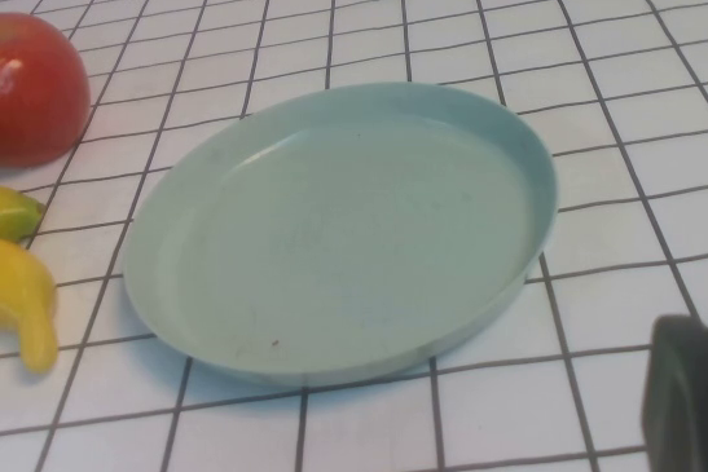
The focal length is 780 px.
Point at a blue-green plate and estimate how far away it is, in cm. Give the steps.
Location: (341, 228)
Opposite edges: (125, 285), (557, 186)
Size in pixels = √((557 − 125)² + (285 − 186)²) = 443 px
Physical size ≈ 19.6 cm
Depth = focal length × physical size / size in pixels = 780 × 19.6 / 443 = 34.5 cm
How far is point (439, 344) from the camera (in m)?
0.298
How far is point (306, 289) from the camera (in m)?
0.348
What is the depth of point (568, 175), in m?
0.387
